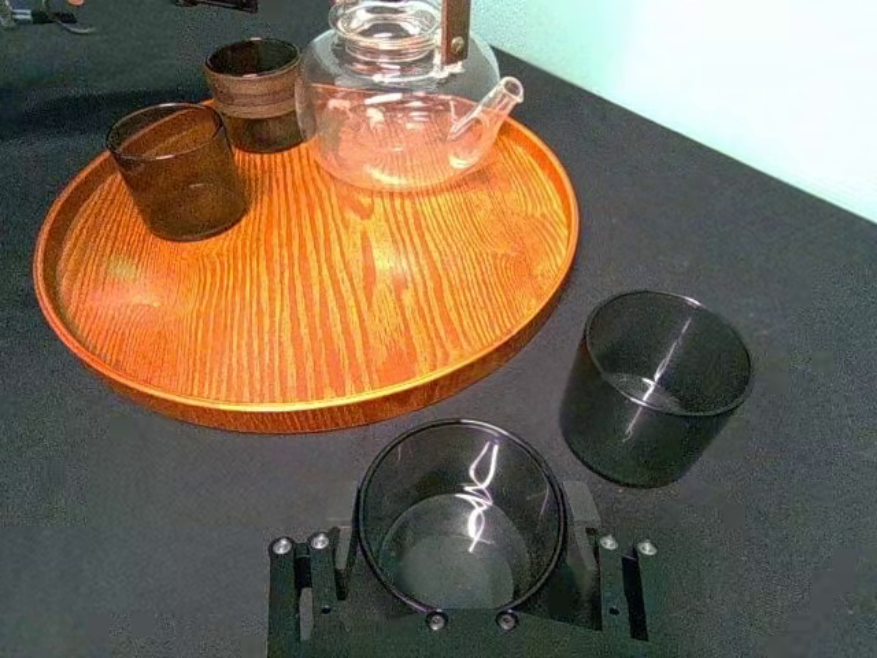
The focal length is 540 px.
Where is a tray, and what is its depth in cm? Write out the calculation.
Location: (348, 307)
Edge pixels: (41, 306), (572, 263)
Size in the image = √((572 - 41)² + (306 - 263)²) = 533 px
True size ≈ 28.4 cm
Distance = focal length · true size / size in the image = 540 · 28.4 / 533 = 28.8 cm
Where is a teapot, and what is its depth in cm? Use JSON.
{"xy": [403, 102], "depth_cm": 32.5}
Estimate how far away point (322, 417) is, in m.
0.241
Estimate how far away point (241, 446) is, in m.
0.245
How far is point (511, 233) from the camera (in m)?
0.340
